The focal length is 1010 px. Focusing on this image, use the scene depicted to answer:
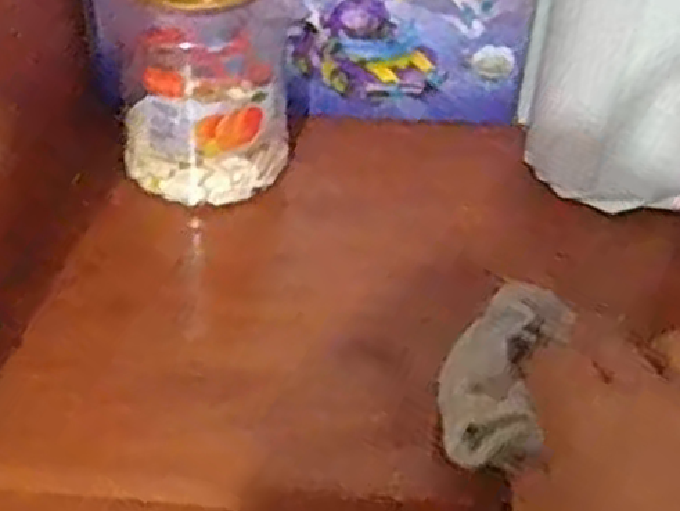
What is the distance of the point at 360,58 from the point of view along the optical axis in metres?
0.542

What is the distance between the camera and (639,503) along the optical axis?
0.320m

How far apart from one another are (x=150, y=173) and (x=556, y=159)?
204mm

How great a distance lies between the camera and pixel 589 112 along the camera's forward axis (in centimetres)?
48.5

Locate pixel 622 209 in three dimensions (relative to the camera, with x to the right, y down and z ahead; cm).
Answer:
(13.8, -2.4, 51.2)

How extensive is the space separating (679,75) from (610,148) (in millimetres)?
45

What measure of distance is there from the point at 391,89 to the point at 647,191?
0.469 feet

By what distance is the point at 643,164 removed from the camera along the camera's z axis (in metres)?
0.494

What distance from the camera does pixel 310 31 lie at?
1.730 feet

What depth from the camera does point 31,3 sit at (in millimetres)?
500

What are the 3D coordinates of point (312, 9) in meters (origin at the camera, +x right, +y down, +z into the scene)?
(-0.015, -0.129, 0.519)

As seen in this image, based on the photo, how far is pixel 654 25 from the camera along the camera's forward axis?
1.456 feet

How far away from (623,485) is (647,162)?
21.3cm

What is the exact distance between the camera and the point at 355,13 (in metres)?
0.522

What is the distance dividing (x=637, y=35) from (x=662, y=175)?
0.081m

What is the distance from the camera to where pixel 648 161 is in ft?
1.619

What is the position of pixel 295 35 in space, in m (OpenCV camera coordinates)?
(-0.024, -0.118, 0.529)
